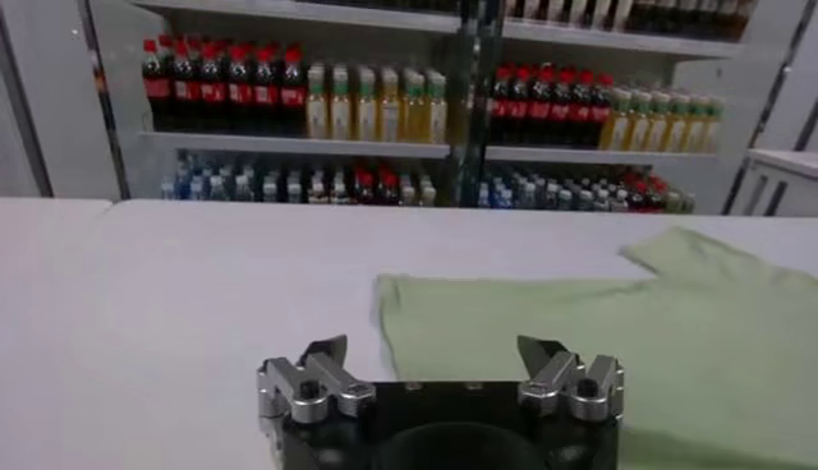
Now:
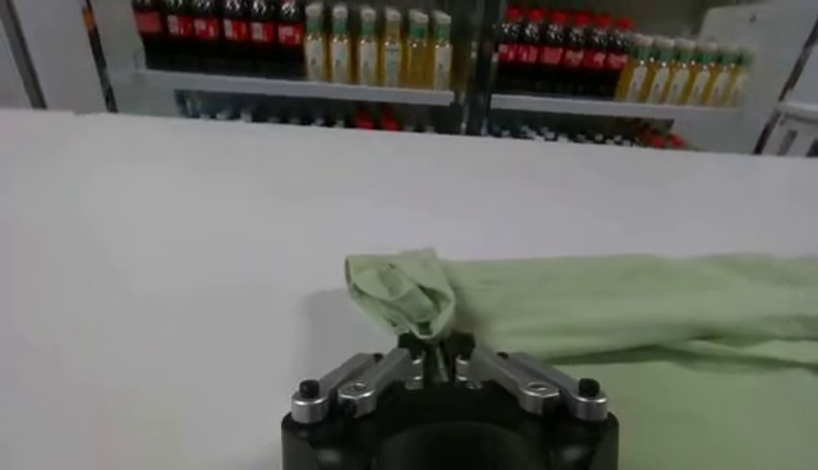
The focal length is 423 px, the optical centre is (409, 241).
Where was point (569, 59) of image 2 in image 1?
[555, 113]
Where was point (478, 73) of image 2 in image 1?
[472, 127]
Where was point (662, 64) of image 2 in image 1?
[642, 115]
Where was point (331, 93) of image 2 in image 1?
[331, 149]
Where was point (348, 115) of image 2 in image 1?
[347, 167]
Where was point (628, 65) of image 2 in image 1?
[610, 117]
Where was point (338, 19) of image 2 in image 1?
[338, 82]
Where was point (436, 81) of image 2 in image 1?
[432, 135]
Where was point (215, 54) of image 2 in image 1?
[220, 115]
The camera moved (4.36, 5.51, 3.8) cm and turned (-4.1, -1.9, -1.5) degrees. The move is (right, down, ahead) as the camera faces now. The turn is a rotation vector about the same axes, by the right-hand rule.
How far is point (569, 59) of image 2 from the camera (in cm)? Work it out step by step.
In image 1: (555, 113)
Lens distortion: small
With the camera's turn undone = (555, 113) rotated by (4.1, 1.9, 1.5) degrees = (579, 82)
Shift in y = 82 - 59 = 23 px
Pixels from centre = 82 - 241 = -159 px
Depth = (focal length · move down - pixels from centre · move ahead) / shift = (423 · 5.51 - (-159) · 3.8) / 23 = (2330.73 - (-604.2)) / 23 = 2934.93 / 23 = 127.6 cm
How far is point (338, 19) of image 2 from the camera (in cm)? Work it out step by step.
In image 1: (338, 82)
Lens distortion: small
With the camera's turn undone = (338, 82) rotated by (4.1, 1.9, 1.5) degrees = (355, 46)
Shift in y = 46 - 19 = 27 px
Pixels from centre = 46 - 241 = -195 px
Depth = (focal length · move down - pixels from centre · move ahead) / shift = (423 · 5.51 - (-195) · 3.8) / 27 = (2330.73 - (-741)) / 27 = 3071.73 / 27 = 113.8 cm
